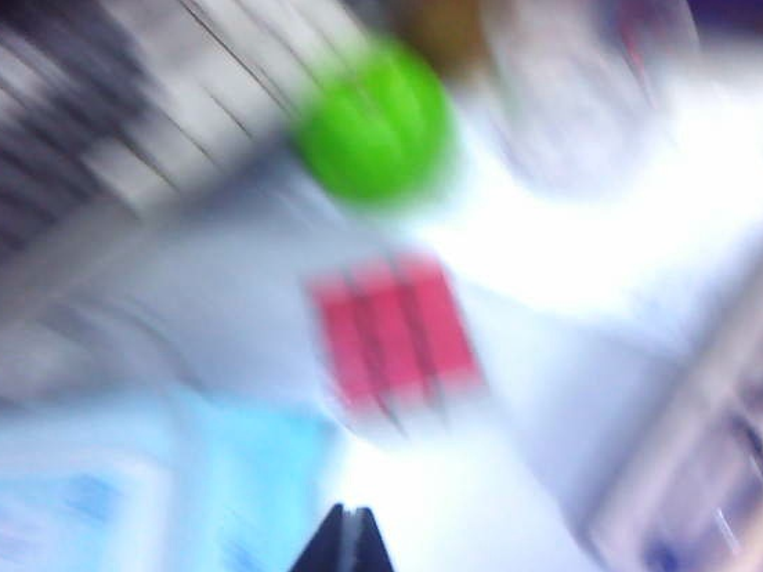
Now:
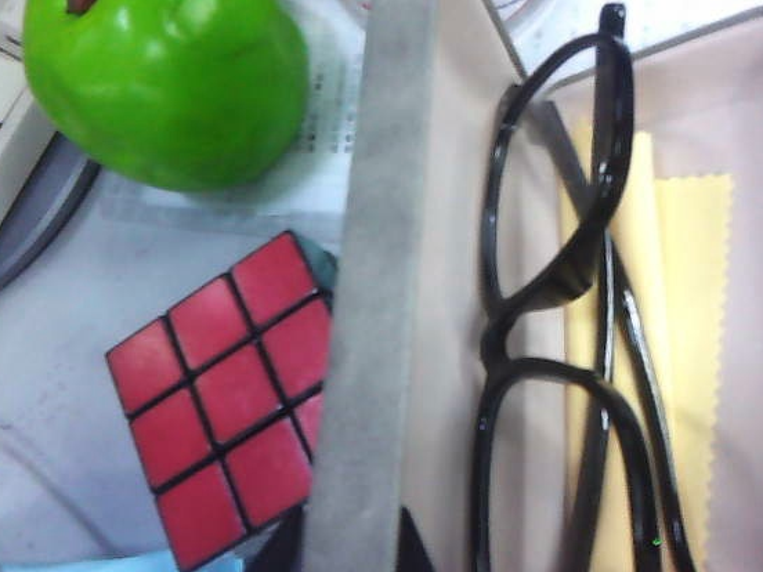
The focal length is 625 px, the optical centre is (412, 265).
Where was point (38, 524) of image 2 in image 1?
[157, 379]
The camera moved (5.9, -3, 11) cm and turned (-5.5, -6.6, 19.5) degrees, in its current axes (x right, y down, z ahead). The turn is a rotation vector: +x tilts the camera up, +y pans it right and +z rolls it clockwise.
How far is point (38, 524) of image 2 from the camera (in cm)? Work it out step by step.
Same point in image 1: (157, 379)
Lens distortion: small
With the camera's turn undone = (157, 379) rotated by (5.5, 6.6, -19.5) degrees = (279, 378)
Parallax in x = 279 - 38 = 241 px
Pixels from centre = 279 - 412 = -133 px
Depth = (focal length * move right - pixels from centre * move ahead) / parallax = (625 * 5.9 - (-133) * 11) / 241 = (3687.5 - (-1463)) / 241 = 5150.5 / 241 = 21.4 cm
